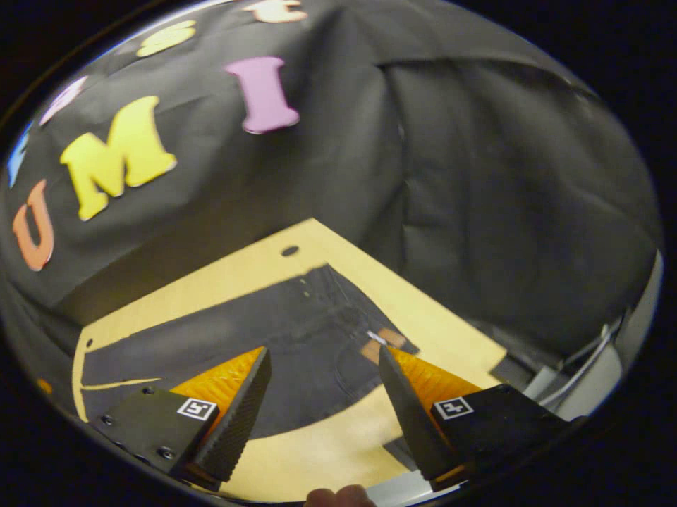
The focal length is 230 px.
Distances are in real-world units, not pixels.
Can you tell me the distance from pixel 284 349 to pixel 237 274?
0.314 m

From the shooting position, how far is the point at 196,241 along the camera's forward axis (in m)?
0.580

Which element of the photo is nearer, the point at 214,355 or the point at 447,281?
the point at 214,355

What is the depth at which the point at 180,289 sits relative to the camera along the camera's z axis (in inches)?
21.04

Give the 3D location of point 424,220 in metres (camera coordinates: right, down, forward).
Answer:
(0.356, -0.158, 0.880)

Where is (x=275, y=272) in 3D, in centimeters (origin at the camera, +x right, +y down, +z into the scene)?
(-15.8, 5.3, 54.8)

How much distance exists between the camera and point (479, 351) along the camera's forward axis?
0.892ft

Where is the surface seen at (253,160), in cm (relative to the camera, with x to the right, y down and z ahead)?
(-24.4, -31.3, 57.6)

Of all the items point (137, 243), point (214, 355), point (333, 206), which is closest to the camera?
point (214, 355)

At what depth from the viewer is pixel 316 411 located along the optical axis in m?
0.234

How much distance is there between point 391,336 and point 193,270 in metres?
0.616

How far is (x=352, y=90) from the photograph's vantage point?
60.2cm

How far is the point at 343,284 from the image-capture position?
1.530 ft

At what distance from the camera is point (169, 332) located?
382mm

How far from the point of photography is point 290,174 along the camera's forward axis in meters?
0.658

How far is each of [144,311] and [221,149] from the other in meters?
0.589

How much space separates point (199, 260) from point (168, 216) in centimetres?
18.7

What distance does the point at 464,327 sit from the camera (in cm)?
32.1

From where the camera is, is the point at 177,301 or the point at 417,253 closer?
the point at 177,301

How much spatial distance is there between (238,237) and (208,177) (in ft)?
0.769

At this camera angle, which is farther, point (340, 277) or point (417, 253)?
point (417, 253)

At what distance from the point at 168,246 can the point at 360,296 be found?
573 millimetres

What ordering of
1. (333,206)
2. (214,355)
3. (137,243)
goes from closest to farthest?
(214,355), (137,243), (333,206)
